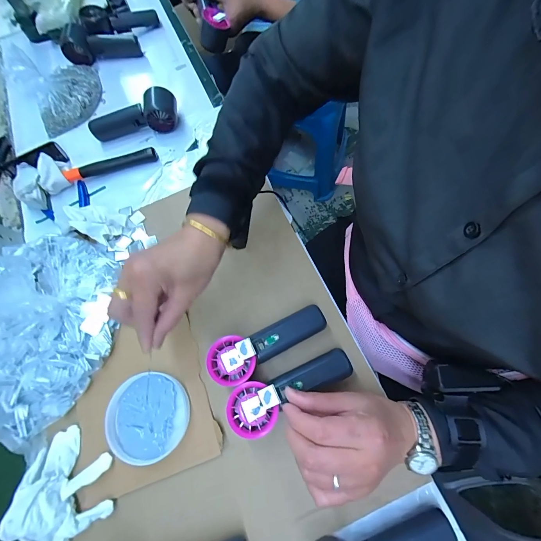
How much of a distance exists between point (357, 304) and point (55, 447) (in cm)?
43.9

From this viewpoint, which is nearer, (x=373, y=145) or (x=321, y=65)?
(x=373, y=145)

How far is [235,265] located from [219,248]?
12.4 cm

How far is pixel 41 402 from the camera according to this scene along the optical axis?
36.0 centimetres

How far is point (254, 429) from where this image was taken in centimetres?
30.3

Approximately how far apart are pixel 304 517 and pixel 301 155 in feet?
4.33

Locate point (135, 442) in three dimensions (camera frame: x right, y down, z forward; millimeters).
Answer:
(-166, 211, 341)

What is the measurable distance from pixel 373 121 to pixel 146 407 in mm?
409

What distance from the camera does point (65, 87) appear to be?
54.7 cm

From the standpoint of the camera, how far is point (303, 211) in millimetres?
1285

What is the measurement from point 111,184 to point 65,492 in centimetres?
44.5

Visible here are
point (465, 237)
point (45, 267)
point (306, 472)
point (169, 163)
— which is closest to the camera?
point (465, 237)

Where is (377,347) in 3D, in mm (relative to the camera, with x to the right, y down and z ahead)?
(154, 111, 398)

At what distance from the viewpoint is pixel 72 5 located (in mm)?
576

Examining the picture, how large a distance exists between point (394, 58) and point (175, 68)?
561 millimetres

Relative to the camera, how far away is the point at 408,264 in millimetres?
242

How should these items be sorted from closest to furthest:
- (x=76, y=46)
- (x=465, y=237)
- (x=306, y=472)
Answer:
(x=465, y=237), (x=306, y=472), (x=76, y=46)

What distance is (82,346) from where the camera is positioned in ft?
1.20

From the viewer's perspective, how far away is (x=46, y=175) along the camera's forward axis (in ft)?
1.51

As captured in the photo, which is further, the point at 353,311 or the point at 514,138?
the point at 353,311

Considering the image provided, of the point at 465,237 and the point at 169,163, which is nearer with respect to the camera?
the point at 465,237

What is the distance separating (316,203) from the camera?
4.196ft

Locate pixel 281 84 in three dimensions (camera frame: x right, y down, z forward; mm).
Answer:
(11, -193, 288)
